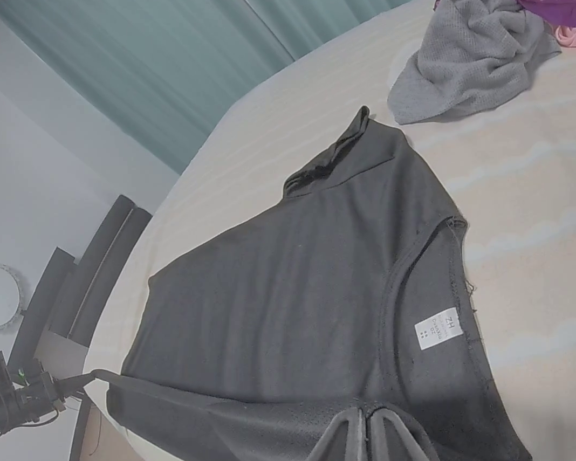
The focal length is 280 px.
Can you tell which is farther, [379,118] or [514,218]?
[379,118]

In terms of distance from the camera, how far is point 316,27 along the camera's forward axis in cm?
131.2

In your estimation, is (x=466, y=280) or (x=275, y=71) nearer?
(x=466, y=280)

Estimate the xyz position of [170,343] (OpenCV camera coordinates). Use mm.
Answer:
(-187, 165, 405)

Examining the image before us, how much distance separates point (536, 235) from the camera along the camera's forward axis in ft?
0.473

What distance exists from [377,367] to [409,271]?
78mm

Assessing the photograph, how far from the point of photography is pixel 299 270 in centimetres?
28.9

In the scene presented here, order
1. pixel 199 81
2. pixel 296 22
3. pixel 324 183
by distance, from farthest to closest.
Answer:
pixel 199 81, pixel 296 22, pixel 324 183

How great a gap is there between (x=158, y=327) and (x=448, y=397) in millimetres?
469

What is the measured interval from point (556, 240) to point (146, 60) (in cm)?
235.9

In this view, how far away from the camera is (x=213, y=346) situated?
32.0cm

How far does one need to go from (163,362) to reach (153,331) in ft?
0.320

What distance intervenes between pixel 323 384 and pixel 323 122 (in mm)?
432

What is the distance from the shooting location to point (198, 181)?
841 mm

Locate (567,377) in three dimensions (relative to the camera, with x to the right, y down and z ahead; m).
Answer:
(0.146, 0.076, 0.087)

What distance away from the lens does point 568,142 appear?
6.25 inches

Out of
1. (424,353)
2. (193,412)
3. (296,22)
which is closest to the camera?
(424,353)

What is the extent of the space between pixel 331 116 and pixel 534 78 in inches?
12.77

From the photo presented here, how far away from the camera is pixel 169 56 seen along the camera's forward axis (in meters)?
1.718

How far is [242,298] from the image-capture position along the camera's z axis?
1.083ft

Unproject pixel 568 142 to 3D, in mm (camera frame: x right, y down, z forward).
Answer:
(231, -88, 159)

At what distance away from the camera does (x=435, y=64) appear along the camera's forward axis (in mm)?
263

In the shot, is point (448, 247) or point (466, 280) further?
point (448, 247)
